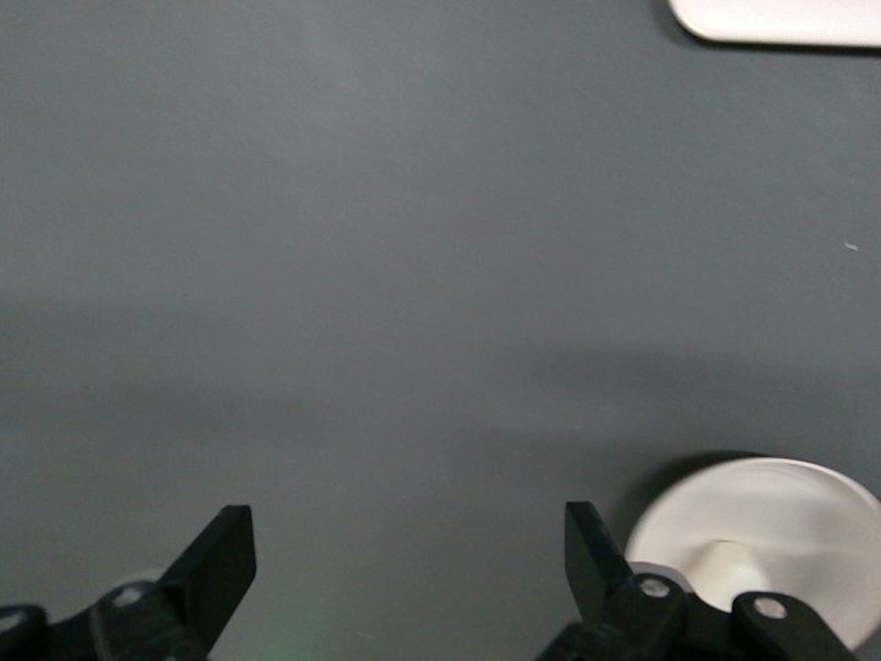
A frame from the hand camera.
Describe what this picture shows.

A black two-fingered gripper is over a mostly bare grey surface, with a round off-white dish-like object partly behind the right finger and the edge of another pale object at the top right.

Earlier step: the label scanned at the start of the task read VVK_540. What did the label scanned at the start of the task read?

VVK_540

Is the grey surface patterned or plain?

Plain, with soft shadows

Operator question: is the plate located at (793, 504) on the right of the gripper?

yep

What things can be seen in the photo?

Two black gripper fingers, a round off-white dish-like object, part of a pale object with a rounded corner, and a grey surface.

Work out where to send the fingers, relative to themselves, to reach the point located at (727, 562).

right: 9 inches, down: 5 inches, forward: 10 inches

